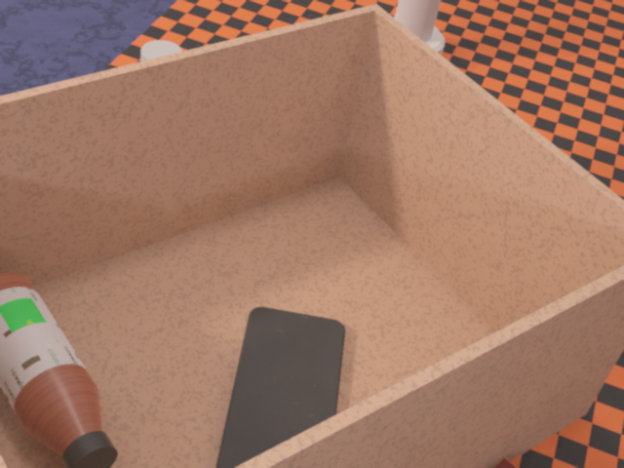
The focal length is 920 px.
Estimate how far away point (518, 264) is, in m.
0.663
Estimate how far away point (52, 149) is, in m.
0.604
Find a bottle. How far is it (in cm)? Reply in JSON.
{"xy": [49, 379], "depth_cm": 55.9}
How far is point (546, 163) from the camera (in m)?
0.609
